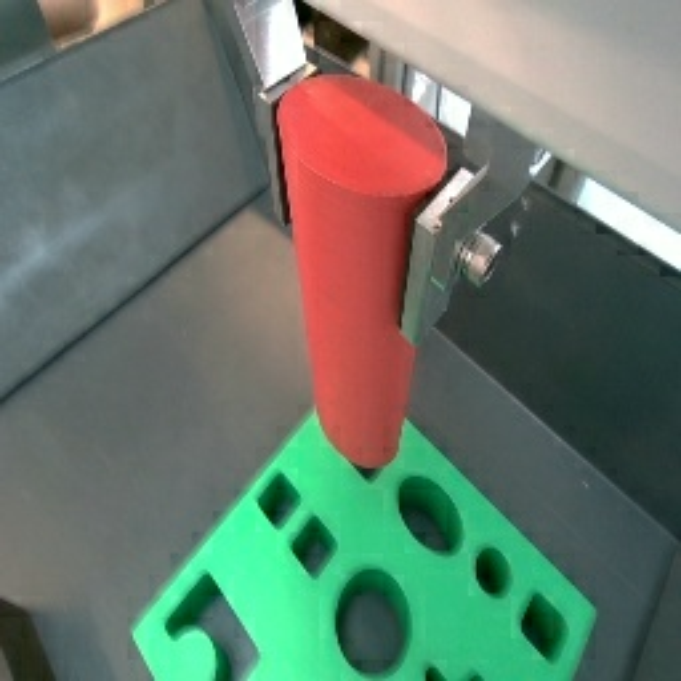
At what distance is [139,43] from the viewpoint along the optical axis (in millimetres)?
505

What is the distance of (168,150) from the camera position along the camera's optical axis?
528 mm

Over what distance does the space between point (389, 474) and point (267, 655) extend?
0.446 feet

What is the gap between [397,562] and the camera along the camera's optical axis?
0.312 metres

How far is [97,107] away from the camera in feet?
1.585

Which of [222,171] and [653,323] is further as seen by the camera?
[222,171]

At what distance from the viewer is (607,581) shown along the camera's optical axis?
0.350 m

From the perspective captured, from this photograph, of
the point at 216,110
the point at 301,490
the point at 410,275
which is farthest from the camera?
the point at 216,110

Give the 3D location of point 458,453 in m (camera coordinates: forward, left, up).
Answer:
(0.405, -0.123, -0.083)

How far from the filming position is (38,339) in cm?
45.5

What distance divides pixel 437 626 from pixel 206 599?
0.179 meters

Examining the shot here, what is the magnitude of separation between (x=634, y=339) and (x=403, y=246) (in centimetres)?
29.1

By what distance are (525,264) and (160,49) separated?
47.4 cm

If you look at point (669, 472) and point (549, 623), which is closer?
point (549, 623)

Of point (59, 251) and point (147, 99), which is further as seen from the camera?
point (147, 99)

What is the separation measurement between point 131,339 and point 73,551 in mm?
179

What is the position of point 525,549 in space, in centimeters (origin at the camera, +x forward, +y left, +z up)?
(31.4, -14.7, -12.0)

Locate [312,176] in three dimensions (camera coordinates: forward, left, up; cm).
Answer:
(11.6, 0.6, 3.4)

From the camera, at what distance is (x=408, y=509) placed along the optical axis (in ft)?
1.235

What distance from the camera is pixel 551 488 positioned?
0.388 meters

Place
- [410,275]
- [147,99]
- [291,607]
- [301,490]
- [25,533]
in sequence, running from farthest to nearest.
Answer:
[147,99], [25,533], [301,490], [291,607], [410,275]

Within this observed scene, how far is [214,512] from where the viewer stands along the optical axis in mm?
381

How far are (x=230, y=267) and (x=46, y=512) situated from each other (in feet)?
0.896
